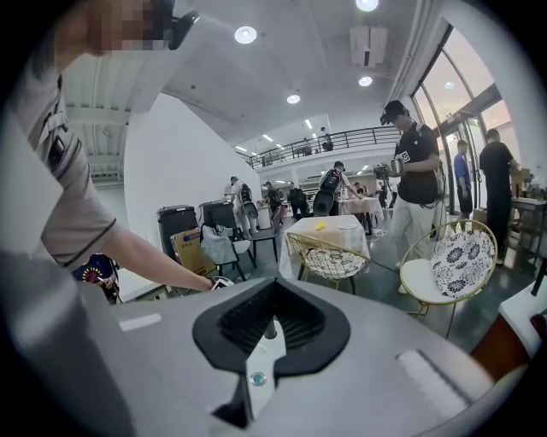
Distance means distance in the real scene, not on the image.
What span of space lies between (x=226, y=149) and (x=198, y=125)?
1.007 meters

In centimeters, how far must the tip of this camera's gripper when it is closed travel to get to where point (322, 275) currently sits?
71.0

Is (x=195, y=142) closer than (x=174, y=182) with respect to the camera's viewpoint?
No

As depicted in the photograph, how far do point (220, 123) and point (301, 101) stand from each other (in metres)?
4.022

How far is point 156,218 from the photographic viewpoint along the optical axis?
1430 millimetres

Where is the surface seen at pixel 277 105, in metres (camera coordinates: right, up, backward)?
(0.029, 4.920, -4.782)

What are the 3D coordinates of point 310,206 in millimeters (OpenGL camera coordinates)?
(1031, 258, -3831)

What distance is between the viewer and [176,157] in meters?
1.934

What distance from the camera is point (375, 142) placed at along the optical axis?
4115 millimetres

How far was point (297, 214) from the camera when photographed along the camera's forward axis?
11.359 feet

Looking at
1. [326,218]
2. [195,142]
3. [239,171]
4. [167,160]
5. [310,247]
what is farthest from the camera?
[239,171]

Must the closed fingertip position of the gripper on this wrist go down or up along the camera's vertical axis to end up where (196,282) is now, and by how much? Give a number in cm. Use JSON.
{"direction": "down", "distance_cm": 15.5}

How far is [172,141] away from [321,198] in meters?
2.934

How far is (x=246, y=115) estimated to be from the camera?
5.337m

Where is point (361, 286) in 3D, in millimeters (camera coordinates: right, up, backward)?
(846, -714, -1047)

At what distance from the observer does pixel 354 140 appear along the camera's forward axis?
4.649 meters

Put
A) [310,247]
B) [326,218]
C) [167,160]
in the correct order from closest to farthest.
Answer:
[310,247]
[326,218]
[167,160]

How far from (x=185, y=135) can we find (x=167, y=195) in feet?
4.593

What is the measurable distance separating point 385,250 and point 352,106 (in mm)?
5966

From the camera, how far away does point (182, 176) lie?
81.68 inches

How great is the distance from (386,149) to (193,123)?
21.687 feet

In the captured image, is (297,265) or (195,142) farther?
(195,142)

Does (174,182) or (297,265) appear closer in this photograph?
(297,265)

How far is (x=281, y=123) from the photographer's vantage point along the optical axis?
5743 millimetres

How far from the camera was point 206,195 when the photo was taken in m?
2.633

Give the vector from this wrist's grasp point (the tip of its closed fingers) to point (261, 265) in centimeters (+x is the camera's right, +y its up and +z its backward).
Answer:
(-21.6, -71.3, -176.6)

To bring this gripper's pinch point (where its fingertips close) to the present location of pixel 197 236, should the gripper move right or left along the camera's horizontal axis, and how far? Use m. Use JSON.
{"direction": "left", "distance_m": 1.101}
